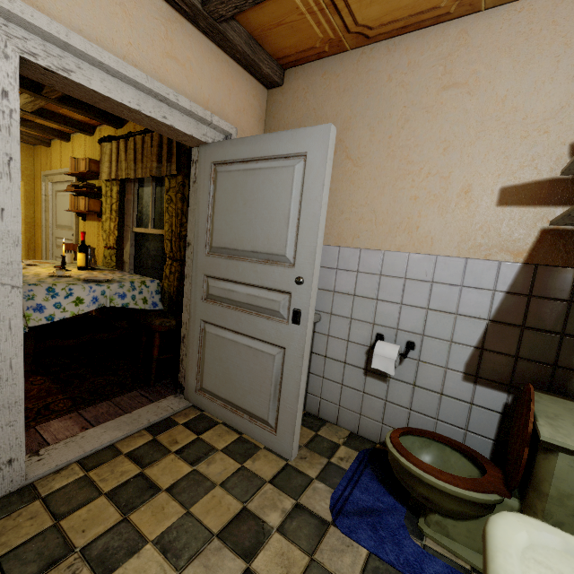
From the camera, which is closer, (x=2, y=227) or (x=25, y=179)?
(x=2, y=227)

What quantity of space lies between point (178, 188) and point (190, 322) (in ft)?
5.09

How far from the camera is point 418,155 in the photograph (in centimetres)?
195

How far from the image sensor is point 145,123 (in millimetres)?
1896

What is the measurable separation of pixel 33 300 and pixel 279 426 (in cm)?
229

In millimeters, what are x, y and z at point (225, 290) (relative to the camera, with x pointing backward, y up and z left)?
(-2135, -23, 457)

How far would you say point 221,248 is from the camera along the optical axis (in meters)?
2.14

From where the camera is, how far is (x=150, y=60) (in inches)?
67.9

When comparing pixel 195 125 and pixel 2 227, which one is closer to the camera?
pixel 2 227

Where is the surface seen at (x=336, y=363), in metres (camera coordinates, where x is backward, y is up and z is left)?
(-2.36, -0.63, -0.41)

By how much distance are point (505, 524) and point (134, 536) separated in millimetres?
1563

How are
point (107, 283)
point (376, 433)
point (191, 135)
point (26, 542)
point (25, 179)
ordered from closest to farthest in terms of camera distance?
point (26, 542) < point (191, 135) < point (376, 433) < point (107, 283) < point (25, 179)

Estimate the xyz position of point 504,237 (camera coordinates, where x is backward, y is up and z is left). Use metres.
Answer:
(-1.72, 0.30, -1.30)

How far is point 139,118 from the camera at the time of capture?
1.83m

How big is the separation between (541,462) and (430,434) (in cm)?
60

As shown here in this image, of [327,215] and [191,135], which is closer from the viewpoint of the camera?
[191,135]

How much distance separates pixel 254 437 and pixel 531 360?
1.82 metres

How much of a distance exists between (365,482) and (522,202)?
193 centimetres

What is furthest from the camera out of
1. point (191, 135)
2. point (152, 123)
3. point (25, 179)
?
point (25, 179)

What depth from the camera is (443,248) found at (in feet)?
6.22

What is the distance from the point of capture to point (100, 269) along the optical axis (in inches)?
148

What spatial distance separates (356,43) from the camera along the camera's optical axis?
2086 millimetres

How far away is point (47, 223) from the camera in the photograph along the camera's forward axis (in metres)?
5.57
